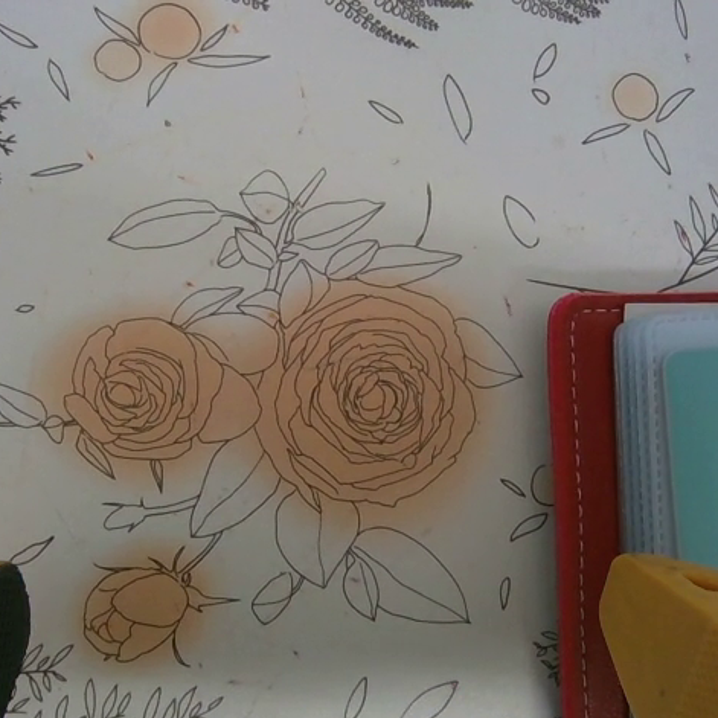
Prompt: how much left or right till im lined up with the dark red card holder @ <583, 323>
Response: 4.7 cm to the right

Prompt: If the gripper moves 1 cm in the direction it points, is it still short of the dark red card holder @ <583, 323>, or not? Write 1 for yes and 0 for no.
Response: 1

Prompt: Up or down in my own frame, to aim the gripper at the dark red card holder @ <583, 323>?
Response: up

